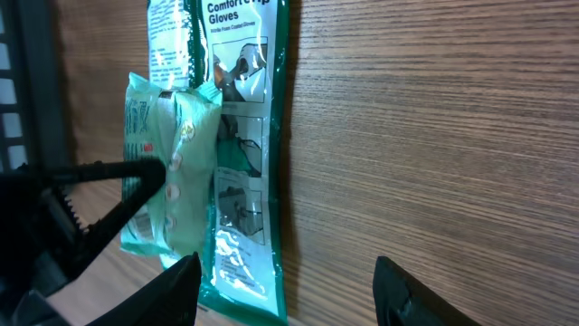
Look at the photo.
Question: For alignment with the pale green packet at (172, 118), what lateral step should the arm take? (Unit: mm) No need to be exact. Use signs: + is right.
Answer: -76

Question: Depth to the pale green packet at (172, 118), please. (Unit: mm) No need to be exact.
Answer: 194

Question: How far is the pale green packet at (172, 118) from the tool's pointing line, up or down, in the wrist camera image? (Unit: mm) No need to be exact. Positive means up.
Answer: 17

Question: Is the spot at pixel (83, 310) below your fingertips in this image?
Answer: yes

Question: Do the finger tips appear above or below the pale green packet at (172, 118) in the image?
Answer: below

